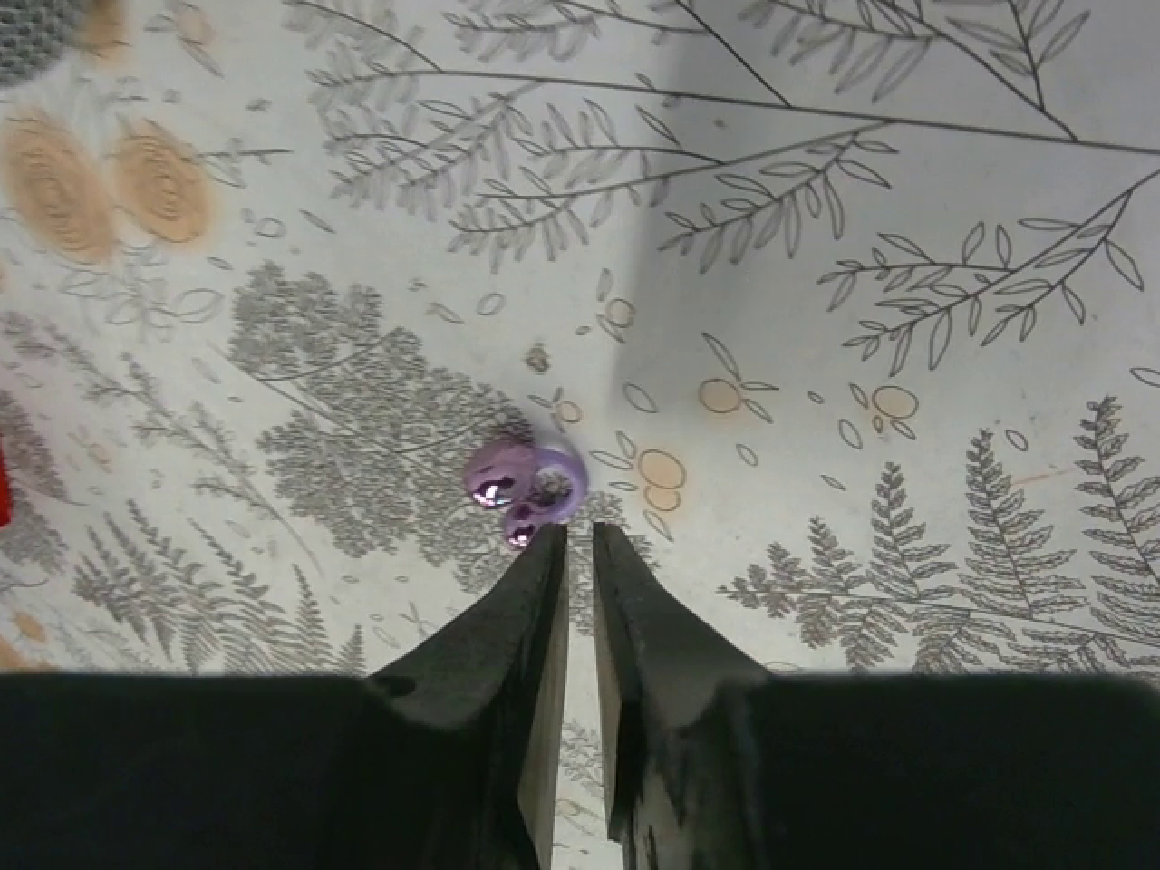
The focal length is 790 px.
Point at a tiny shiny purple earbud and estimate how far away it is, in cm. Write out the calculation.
Position in the image: (504, 466)
Opposite edges: (497, 442), (559, 521)
Span in the image = sqrt((559 - 497)^2 + (521 - 442)^2) = 100 px
Actual span: about 2.4 cm
Depth = focal length * actual span / span in the image = 790 * 2.4 / 100 = 19.0 cm
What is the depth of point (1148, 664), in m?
0.15
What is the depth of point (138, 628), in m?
0.32
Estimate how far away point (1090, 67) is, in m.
0.11
